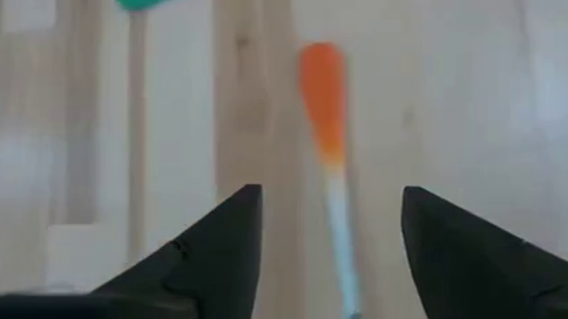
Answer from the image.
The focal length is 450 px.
From where the picture was taken, pixel 410,316 is about 7 inches away.
The actual distance between pixel 351,246 and pixel 161,183 is close to 4 inches.
The estimated depth of pixel 62,0 from the camera is 9 inches.
The distance from the camera to pixel 29,143 is 9 inches.
The z-distance from the camera to pixel 161,183 is 8 inches.
Pixel 457,15 lies at a distance from pixel 29,143 of about 8 inches.
Pixel 395,109 lies at a distance from pixel 62,0 of about 7 inches.
